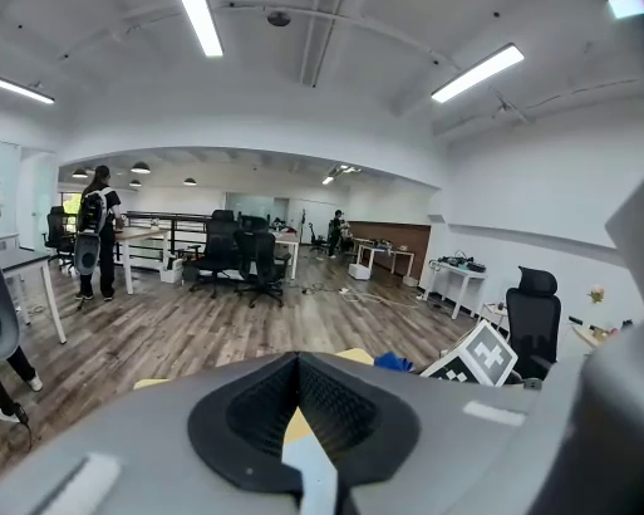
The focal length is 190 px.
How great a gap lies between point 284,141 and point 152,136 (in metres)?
2.261

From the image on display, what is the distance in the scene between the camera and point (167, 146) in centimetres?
219.0

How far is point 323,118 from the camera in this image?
270.2cm

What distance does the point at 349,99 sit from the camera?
8.929ft

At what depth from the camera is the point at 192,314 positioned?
169.9 centimetres

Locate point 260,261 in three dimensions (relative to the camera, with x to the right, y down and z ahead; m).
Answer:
(-0.683, 0.049, 2.033)

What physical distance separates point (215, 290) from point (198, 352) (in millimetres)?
1149

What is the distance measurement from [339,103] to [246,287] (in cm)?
336.9

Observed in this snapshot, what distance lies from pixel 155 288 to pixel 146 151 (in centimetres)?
245.3

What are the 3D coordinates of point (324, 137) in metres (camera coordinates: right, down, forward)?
(0.080, -1.925, 2.770)

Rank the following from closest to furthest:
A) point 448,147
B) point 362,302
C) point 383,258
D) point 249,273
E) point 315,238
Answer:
point 249,273 → point 362,302 → point 448,147 → point 315,238 → point 383,258

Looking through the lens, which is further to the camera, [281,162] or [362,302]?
[281,162]

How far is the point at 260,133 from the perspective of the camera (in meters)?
2.532

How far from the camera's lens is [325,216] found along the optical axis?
16.965 ft

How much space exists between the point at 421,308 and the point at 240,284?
2973 mm

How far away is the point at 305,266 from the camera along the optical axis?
455.9 cm

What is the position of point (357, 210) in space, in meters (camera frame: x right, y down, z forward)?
(1.011, -1.336, 5.326)

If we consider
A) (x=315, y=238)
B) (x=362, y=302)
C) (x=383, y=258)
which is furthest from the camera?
(x=383, y=258)

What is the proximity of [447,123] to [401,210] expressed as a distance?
2472mm

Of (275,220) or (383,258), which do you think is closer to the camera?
(275,220)

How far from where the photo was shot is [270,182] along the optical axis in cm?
462.7

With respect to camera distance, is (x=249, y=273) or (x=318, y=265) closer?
(x=249, y=273)

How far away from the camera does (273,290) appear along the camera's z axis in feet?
8.924
